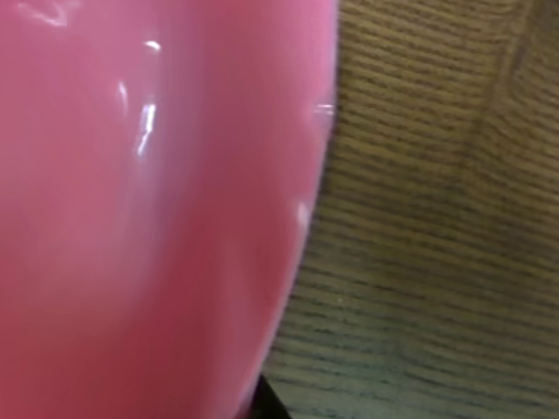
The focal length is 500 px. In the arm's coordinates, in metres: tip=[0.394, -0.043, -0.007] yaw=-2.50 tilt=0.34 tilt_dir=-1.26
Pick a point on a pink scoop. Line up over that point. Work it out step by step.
Pink scoop: at (28, 116)
Spot straight below the gripper: (209, 397)
Gap right in the image ≈ -0.032 m
Gap up in the image ≈ 0.053 m
Image right, in the arm's axes = (cos(yaw), sin(yaw)) = (cos(-2.50), sin(-2.50)) = (-0.801, -0.598)
Image up, in the arm's axes = (-sin(yaw), cos(yaw)) = (0.598, -0.801)
Move = gap right × image right + gap up × image up = -0.032 × (-0.801, -0.598) + 0.053 × (0.598, -0.801) = (0.057, -0.023) m
Goal = tip + move = (0.394, -0.043) + (0.057, -0.023) = (0.451, -0.066) m
Length of the move = √(0.057² + (-0.023)²) = 0.061 m
Lined up to begin with (within 0.02 m)? 0.061 ≥ 0.02, so no
